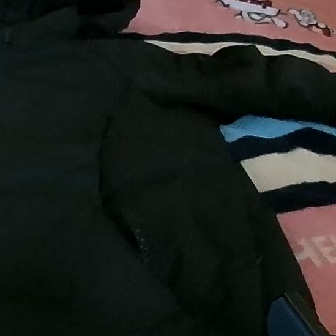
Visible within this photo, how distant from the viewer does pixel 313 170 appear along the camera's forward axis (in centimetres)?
34.8

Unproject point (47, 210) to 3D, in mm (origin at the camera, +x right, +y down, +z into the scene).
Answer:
(-83, 29, 250)

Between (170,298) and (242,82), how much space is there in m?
0.279

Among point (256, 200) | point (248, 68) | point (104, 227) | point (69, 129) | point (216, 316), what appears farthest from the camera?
point (248, 68)

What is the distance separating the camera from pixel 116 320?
0.189 metres

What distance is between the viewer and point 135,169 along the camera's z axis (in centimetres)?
30.0

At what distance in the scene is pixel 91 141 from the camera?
0.340 m

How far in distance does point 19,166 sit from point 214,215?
6.18 inches

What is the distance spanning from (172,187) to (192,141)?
7.1 centimetres

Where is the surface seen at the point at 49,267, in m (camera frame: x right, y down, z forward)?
(-0.069, 0.059, 0.209)

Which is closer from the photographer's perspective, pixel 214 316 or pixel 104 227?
pixel 214 316

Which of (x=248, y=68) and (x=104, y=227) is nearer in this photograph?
(x=104, y=227)

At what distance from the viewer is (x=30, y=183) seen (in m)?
0.275

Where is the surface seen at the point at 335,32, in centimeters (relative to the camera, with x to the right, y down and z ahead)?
(36.7, -28.8, 72.1)

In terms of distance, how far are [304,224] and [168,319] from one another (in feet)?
0.486

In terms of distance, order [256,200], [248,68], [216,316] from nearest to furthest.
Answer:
[216,316], [256,200], [248,68]

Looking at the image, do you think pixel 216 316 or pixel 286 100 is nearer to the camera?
pixel 216 316

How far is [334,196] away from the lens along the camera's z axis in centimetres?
32.2

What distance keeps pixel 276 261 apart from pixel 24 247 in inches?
6.27

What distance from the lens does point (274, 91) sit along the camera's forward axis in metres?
0.408

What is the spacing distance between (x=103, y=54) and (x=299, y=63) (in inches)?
10.15

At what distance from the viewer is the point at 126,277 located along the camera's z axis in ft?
0.694

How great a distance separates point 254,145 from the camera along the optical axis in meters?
0.374
